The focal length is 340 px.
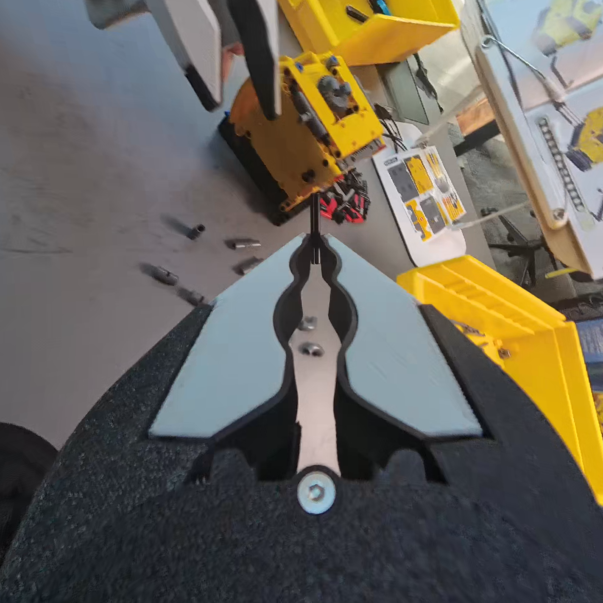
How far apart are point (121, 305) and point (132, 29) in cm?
23.4

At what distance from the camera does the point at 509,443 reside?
63mm

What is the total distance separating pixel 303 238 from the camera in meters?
0.128

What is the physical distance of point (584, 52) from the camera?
286 millimetres

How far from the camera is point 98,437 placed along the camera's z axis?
2.66 inches

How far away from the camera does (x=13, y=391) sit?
0.193m

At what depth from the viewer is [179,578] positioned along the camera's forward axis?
48 millimetres

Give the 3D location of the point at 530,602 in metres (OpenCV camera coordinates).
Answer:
(0.028, 0.036, 0.044)

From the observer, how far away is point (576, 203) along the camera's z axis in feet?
1.060

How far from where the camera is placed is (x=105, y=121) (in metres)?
0.245

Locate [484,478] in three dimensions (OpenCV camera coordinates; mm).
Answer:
(31, 29, 59)

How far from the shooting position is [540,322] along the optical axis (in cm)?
45.4

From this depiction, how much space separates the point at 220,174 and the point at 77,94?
110 mm

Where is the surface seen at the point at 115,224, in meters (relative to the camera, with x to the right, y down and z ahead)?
(-0.126, -0.056, 0.237)

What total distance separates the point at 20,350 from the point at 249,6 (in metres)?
0.211

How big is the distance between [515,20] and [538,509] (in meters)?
0.442
